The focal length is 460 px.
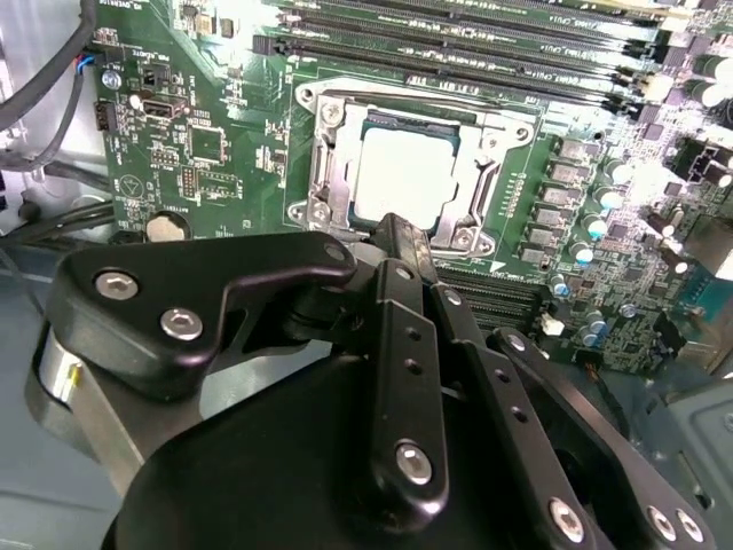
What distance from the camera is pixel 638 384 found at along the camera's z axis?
0.840 ft

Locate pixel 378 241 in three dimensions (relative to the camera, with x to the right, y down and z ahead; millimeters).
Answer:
(5, -10, 154)

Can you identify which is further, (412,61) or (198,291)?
(412,61)

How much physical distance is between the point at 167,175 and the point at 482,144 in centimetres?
15.1

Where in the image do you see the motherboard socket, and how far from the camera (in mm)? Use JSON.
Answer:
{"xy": [323, 172], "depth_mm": 208}

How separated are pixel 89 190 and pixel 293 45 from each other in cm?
14.8

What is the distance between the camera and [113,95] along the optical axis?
206mm

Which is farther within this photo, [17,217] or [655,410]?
[17,217]

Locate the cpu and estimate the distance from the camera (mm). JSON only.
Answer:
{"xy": [407, 179], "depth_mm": 204}

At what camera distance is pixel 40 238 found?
0.849ft

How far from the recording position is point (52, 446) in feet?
0.56

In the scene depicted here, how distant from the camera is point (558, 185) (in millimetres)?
205

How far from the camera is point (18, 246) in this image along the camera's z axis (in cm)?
27.3

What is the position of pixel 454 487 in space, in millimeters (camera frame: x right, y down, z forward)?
(14, 35, 73)

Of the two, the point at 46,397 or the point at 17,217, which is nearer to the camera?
the point at 46,397

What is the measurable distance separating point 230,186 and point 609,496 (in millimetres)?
197

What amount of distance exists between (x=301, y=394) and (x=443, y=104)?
0.15 metres

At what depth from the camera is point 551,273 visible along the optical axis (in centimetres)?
23.0

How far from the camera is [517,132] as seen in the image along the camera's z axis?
0.646 ft
